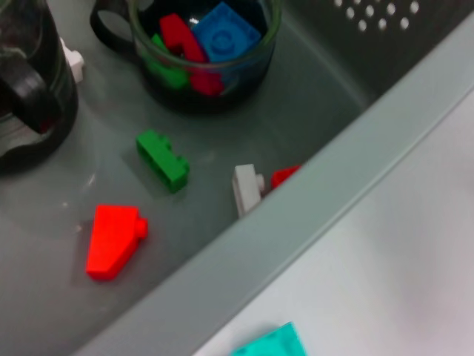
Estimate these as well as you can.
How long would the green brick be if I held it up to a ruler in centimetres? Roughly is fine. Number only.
3
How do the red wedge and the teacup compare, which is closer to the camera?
red wedge
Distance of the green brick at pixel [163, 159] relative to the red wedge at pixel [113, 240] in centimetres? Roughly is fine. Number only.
4
